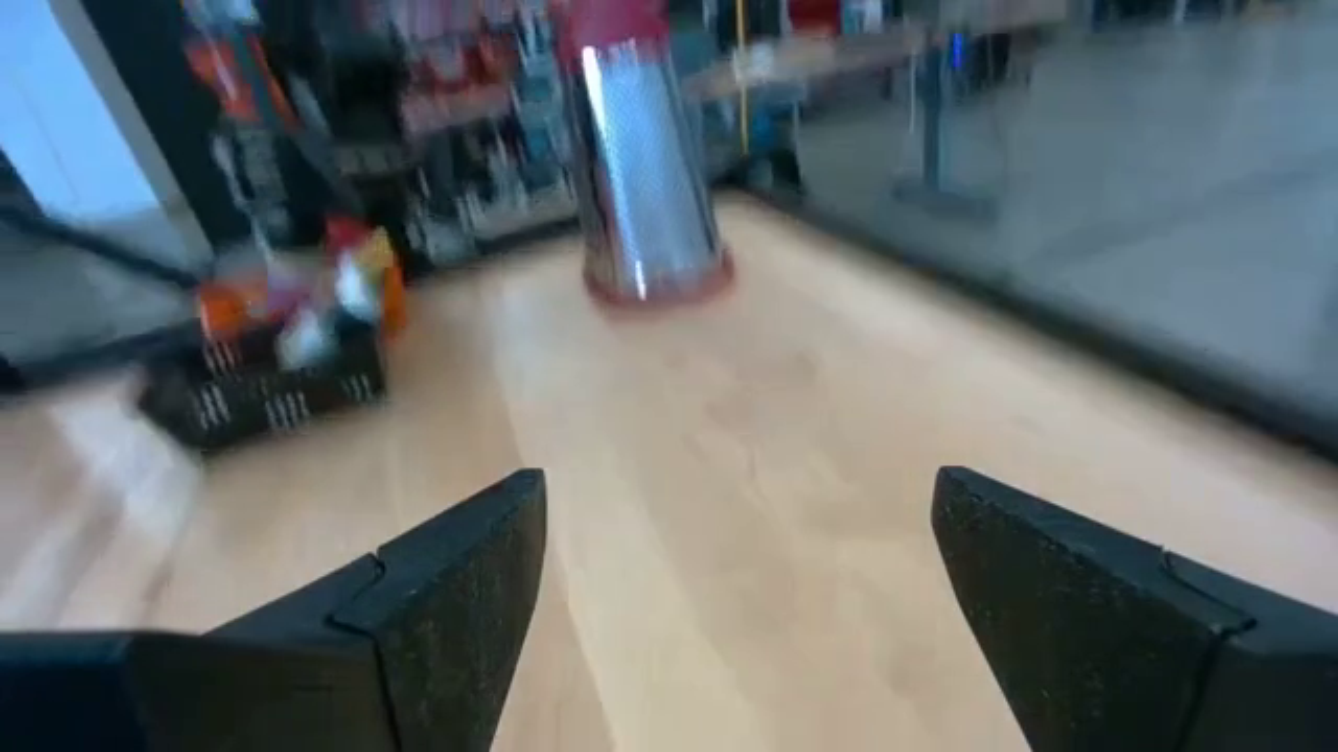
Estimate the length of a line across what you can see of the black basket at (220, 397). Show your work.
True span ≈ 15.0 cm
Edge pixels: (148, 415), (381, 349)
Span in pixels = sqrt((381 - 148)^2 + (415 - 349)^2) = 242 px
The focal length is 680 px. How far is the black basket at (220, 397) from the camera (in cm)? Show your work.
Distance = focal length * true span / span in pixels = 680 * 15.0 / 242 = 42.1 cm
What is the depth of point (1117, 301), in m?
2.03
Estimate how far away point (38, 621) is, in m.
0.33
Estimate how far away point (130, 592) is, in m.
0.34
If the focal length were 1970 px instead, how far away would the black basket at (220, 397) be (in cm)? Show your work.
Distance = focal length * true span / span in pixels = 1970 * 15.0 / 242 = 122.1 cm
